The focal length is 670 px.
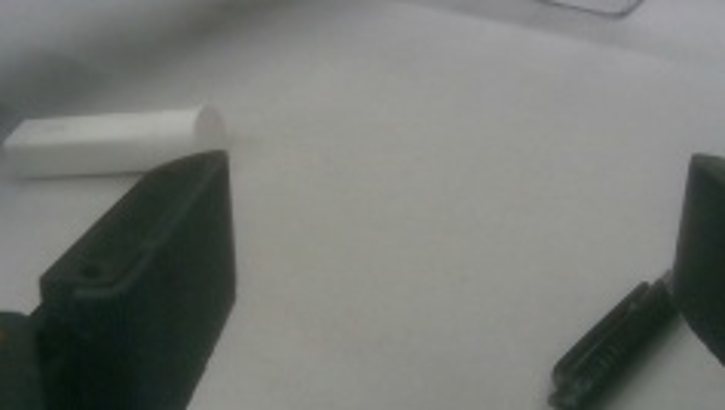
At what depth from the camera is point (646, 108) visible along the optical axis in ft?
0.839

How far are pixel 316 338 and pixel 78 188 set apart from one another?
0.452 ft

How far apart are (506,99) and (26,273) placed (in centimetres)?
19.8

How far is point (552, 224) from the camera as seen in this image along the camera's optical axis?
22.0 cm

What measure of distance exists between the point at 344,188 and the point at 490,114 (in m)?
0.069

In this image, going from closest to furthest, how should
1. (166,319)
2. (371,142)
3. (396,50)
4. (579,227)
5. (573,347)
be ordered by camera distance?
(166,319) → (573,347) → (579,227) → (371,142) → (396,50)

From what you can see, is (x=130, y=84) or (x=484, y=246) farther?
(x=130, y=84)

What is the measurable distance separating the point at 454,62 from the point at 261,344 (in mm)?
163

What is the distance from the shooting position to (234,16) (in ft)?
1.236

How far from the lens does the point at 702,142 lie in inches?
9.32

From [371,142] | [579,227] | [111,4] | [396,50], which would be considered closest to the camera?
[579,227]

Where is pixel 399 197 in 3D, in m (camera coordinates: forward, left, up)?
(0.244, -0.014, 0.003)

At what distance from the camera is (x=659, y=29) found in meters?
0.296

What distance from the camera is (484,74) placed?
0.292 meters

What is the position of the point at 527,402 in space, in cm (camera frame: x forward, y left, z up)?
(17.8, -4.4, -5.2)

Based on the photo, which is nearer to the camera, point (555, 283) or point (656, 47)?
point (555, 283)

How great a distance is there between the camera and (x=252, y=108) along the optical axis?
30.4 centimetres

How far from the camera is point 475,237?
0.731ft

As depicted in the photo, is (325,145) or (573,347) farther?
(325,145)

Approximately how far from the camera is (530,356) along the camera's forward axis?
0.187 meters

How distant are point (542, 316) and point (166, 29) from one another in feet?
0.923

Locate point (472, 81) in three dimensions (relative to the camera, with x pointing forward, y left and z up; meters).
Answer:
(0.291, -0.049, 0.055)

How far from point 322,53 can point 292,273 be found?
5.71 inches
